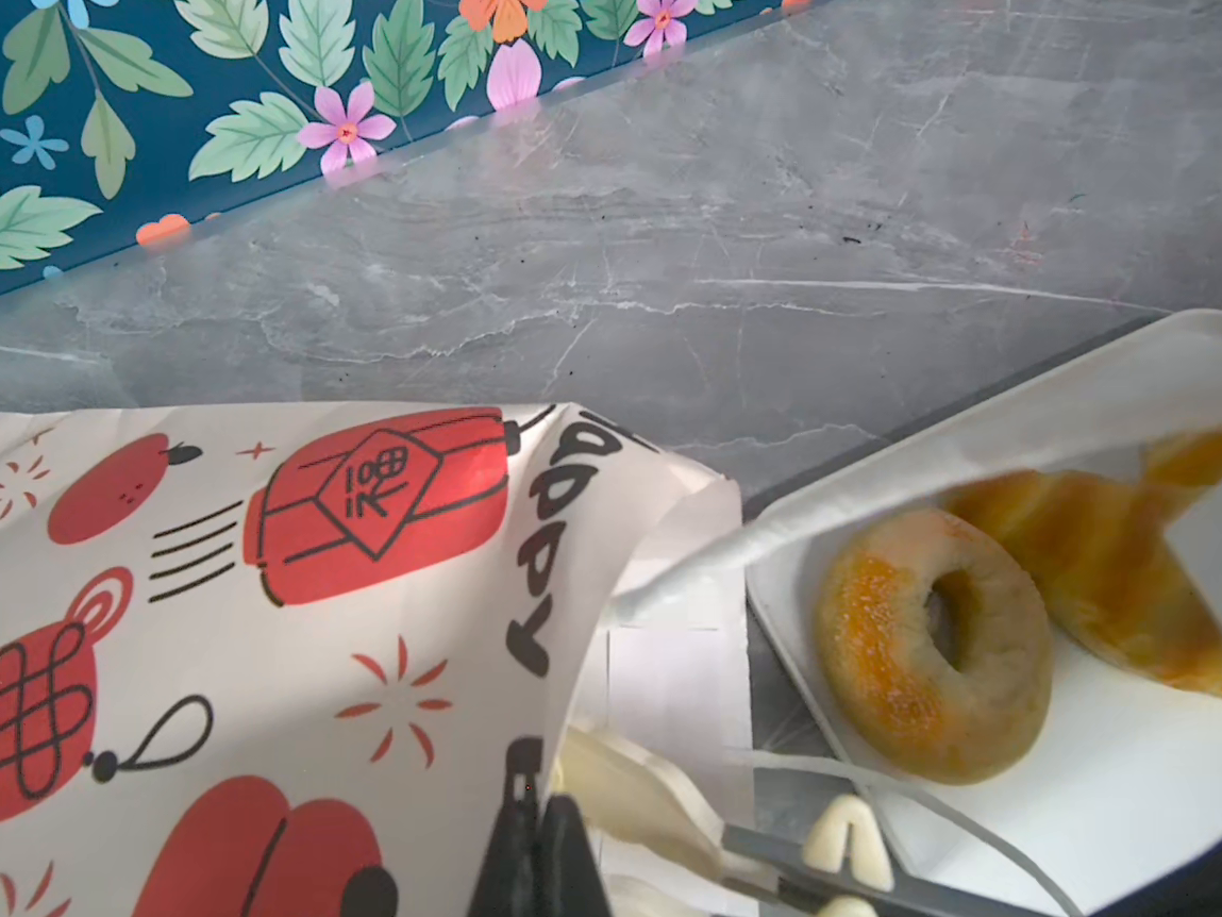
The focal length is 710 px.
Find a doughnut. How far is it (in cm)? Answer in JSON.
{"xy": [950, 715], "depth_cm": 24.9}
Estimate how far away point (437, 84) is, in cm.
47.6
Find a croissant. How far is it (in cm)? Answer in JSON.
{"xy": [1077, 524], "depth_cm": 27.9}
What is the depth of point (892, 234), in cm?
41.7
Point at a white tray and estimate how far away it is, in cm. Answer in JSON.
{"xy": [1149, 768], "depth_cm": 26.9}
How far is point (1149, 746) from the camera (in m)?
0.273
